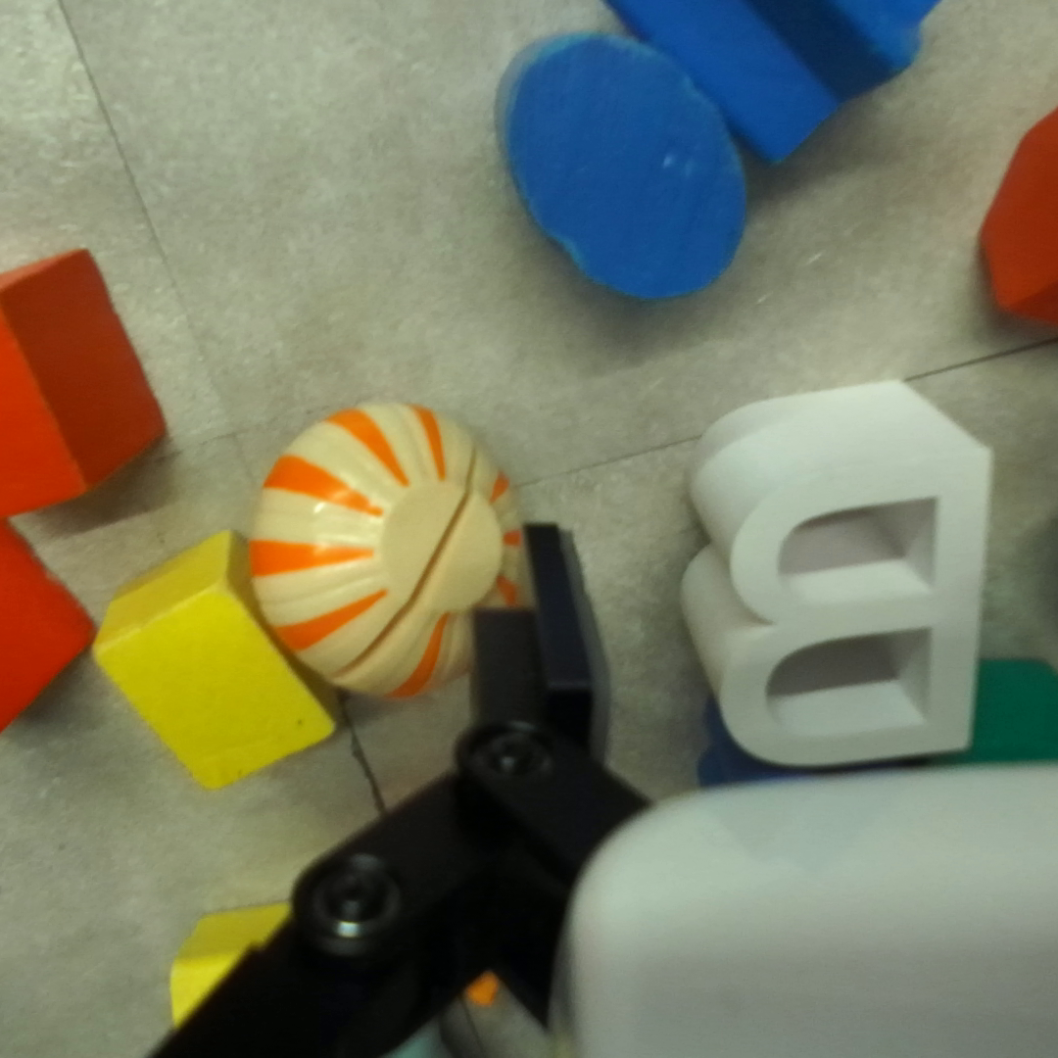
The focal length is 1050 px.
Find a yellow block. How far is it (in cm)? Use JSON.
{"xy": [192, 659], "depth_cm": 20.6}
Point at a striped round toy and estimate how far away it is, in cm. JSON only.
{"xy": [388, 530], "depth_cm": 18.3}
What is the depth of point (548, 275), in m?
0.208
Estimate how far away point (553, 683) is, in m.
0.112
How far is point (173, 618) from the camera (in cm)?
20.2
